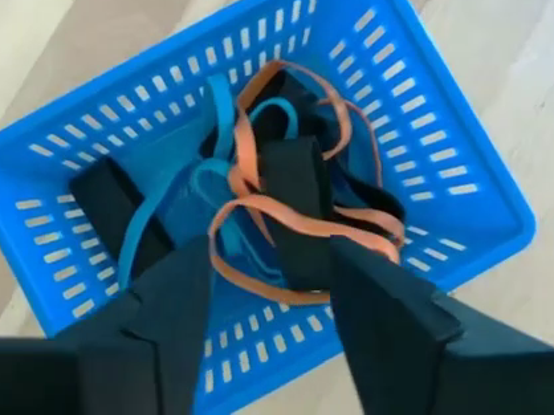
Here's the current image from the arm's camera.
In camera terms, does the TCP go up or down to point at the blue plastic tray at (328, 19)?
Up.
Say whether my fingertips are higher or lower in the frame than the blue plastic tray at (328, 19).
Lower.
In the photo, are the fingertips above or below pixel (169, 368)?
Above.
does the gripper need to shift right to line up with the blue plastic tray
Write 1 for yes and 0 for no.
1
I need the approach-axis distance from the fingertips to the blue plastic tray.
About 8.4 cm.
